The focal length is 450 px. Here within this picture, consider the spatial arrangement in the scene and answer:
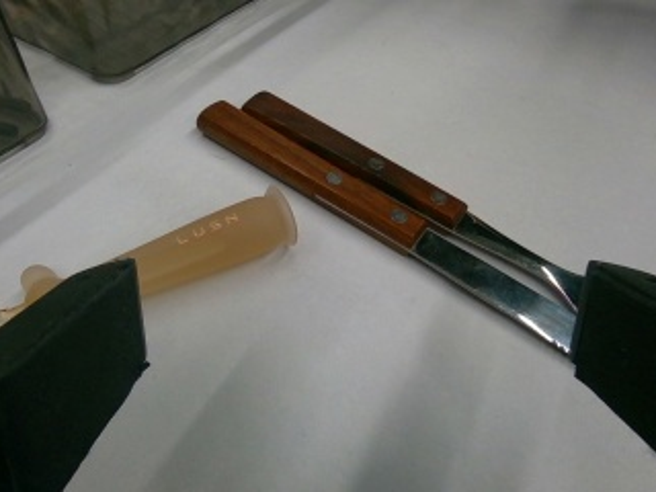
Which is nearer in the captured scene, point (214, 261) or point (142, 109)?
point (214, 261)

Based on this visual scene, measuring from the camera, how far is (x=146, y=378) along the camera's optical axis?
121mm

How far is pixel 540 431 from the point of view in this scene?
127 millimetres

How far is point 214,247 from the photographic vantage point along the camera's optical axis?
0.443ft

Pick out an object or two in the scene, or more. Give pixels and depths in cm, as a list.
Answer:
- translucent spoon [214, 244]: 13.5 cm

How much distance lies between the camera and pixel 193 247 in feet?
0.438

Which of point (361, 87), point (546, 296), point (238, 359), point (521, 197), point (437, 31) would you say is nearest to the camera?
point (238, 359)

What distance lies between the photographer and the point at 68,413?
64mm

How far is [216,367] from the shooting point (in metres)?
0.126

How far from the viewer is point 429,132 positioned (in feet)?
0.667

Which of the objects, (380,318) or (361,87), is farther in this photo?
(361,87)

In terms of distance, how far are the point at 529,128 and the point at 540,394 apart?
0.135m

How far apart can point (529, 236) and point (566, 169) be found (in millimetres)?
50

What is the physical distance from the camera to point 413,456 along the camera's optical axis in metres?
0.118

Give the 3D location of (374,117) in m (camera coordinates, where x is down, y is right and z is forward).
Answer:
(-0.059, 0.021, 0.204)

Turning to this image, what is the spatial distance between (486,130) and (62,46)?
0.635 ft

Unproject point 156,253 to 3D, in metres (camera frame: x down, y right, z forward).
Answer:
(0.002, -0.051, 0.131)
